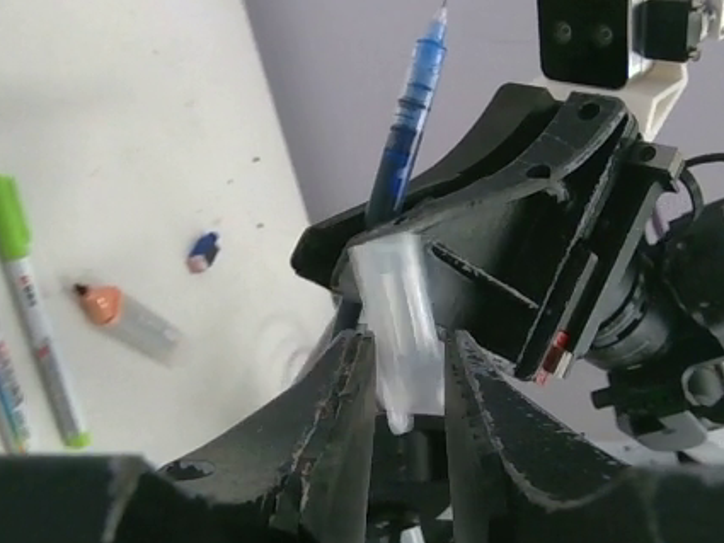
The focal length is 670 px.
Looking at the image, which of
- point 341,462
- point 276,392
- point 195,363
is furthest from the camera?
point 276,392

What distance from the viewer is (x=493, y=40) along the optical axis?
0.682 m

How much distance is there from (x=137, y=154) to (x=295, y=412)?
1.288ft

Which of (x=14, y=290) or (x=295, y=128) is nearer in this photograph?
(x=14, y=290)

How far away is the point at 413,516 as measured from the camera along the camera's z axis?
475 millimetres

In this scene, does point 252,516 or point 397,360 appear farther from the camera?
point 397,360

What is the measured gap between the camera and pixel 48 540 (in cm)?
3.3

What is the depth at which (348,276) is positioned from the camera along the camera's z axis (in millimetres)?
177

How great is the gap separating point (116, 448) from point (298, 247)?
252 millimetres

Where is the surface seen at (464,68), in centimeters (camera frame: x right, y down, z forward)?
(10.8, -21.4, 69.7)

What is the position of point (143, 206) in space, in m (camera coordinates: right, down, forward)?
(-0.142, -0.043, 0.447)

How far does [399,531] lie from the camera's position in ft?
1.552

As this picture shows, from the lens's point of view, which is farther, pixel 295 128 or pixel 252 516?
pixel 295 128

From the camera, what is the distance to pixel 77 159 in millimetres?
393

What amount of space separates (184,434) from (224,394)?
6.0cm

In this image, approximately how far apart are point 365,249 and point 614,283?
0.124m

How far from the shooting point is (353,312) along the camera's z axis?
0.192 metres

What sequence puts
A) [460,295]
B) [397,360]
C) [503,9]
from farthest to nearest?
[503,9] > [460,295] > [397,360]

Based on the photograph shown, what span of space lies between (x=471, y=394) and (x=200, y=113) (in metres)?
0.488

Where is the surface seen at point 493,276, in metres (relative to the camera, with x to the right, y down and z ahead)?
(0.043, 0.002, 0.218)

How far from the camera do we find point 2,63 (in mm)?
350

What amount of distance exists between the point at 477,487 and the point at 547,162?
0.500 ft

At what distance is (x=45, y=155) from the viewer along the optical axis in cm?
36.8
